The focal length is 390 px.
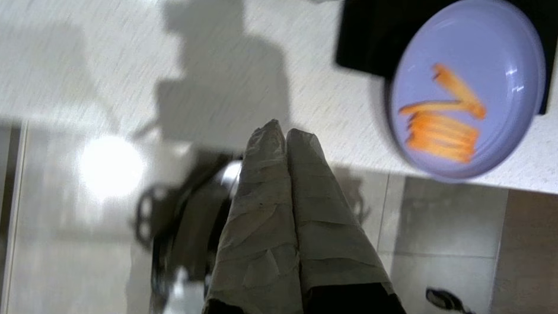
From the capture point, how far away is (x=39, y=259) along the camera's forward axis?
3.468 feet

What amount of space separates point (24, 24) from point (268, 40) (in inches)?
8.82

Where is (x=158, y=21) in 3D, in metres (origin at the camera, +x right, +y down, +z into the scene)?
(-0.114, -0.128, 0.358)

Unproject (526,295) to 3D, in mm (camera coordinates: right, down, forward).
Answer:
(1040, 584, 1706)

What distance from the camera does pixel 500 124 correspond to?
1.588 feet

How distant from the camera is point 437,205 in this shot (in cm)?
152.1

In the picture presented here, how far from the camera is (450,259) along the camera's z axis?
1568 mm

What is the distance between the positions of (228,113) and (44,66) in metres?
0.171

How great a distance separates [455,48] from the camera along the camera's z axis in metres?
0.452

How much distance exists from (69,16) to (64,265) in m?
0.975

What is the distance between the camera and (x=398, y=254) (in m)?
1.488

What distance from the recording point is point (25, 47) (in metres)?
0.321

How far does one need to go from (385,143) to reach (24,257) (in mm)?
1080

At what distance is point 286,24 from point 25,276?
109.4 centimetres

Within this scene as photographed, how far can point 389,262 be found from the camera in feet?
4.848

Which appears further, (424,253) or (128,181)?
(424,253)

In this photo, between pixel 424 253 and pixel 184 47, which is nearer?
pixel 184 47

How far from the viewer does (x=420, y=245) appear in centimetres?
151.4

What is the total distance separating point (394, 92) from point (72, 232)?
3.347 ft

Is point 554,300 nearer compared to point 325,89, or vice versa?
point 325,89

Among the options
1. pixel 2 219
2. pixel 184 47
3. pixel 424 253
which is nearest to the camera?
pixel 184 47

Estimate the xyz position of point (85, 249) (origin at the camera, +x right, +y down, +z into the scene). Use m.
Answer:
(-0.570, 0.273, 1.094)

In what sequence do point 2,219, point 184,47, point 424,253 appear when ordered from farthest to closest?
point 424,253
point 2,219
point 184,47
